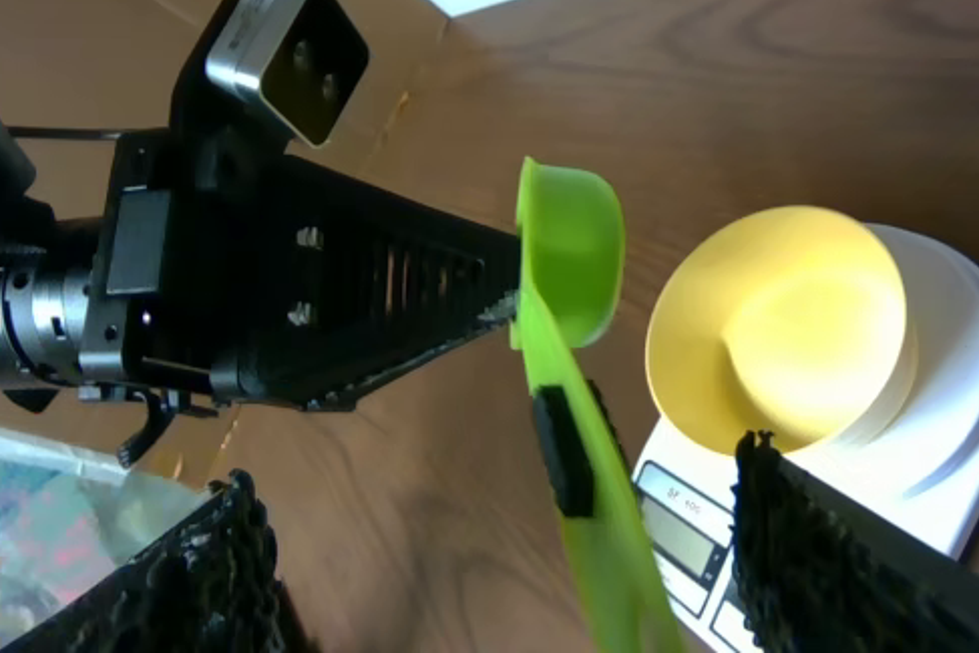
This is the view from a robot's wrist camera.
Report fingertip-to-scale at (919, 473) range.
a: 247 millimeters b: 360 millimeters
a: 247 millimeters
sideways move needed to align with the pale yellow round bowl at (780, 342)?
a: right by 147 millimeters b: left by 147 millimeters
a: right by 147 millimeters
Give the along-axis distance from the fingertip plane to the pale yellow round bowl at (780, 342).
a: 108 millimeters b: 209 millimeters
b: 209 millimeters
